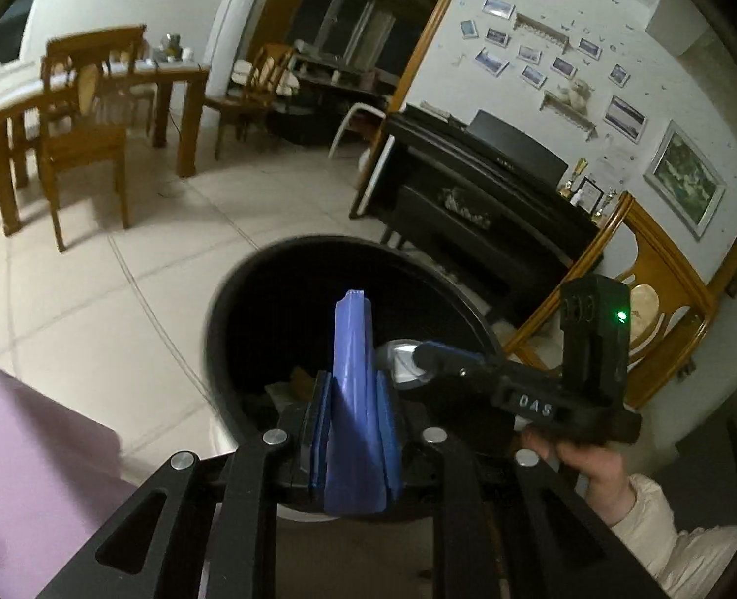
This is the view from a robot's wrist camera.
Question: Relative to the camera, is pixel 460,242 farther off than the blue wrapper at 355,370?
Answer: Yep.

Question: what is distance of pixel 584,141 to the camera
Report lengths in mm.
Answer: 1264 millimeters.

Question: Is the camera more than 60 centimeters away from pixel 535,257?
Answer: Yep.

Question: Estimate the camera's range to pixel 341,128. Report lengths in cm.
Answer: 265.3 centimeters.

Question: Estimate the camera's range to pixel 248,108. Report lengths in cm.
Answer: 206.7 centimeters.

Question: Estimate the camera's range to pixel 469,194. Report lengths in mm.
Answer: 1367 millimeters.

